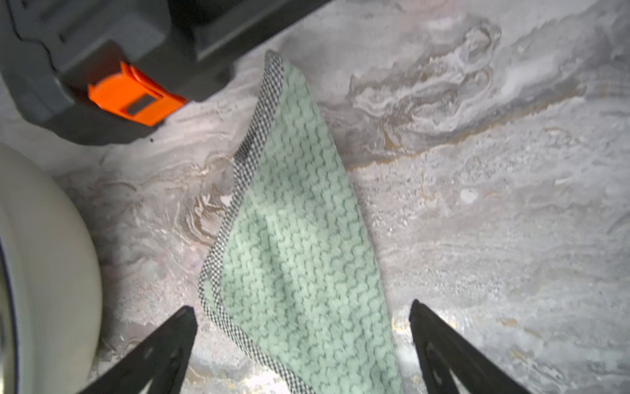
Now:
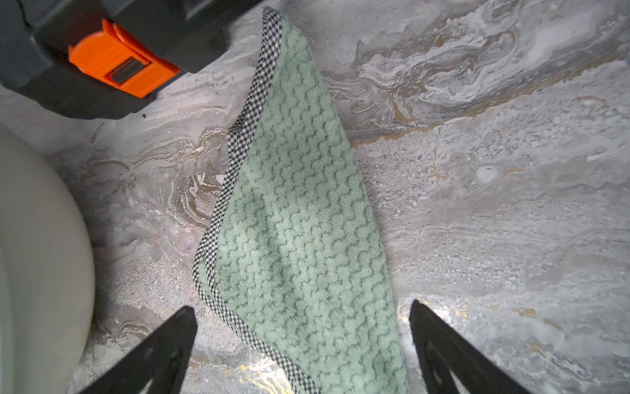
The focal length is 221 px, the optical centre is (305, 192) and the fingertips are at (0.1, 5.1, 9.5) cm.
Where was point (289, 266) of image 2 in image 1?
[291, 282]
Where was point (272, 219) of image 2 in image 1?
[274, 238]
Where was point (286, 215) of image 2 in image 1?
[288, 235]
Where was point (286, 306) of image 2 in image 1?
[288, 321]
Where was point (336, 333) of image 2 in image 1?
[336, 346]
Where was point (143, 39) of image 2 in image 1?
[157, 78]
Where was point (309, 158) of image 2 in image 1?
[308, 182]
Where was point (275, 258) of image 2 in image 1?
[278, 275]
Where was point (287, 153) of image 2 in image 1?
[288, 178]
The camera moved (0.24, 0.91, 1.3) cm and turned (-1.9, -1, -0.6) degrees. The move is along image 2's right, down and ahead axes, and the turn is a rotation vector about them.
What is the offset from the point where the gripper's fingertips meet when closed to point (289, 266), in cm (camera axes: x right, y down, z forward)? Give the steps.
Same point in image 1: (291, 282)
Lens distortion: small
With the camera's turn undone = (291, 282) rotated by (1.9, 1, 0.6) degrees = (294, 273)
Shift in y = 273 - 266 = 7 px, too small to triangulate
Estimated depth ~ 16.0 cm
Right of the camera ~ -1.1 cm
Down from the camera ~ 5.0 cm
From the fingertips = (right, down, depth) - fingertips = (-1.1, 5.0, 16.0) - (0.1, 5.1, 9.5) = (-1.2, -0.1, 6.5) cm
Between the fingers? no
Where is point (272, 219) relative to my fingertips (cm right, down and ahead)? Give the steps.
Same point in image 1: (274, 238)
Lens distortion: small, but non-square pixels can throw off triangulation
Estimated depth ~ 16.1 cm
Right of the camera ~ -2.4 cm
Down from the camera ~ 1.8 cm
From the fingertips = (right, down, depth) - fingertips = (-2.4, 1.8, 16.1) - (0.1, 5.1, 9.5) = (-2.5, -3.3, 6.6) cm
Between the fingers? no
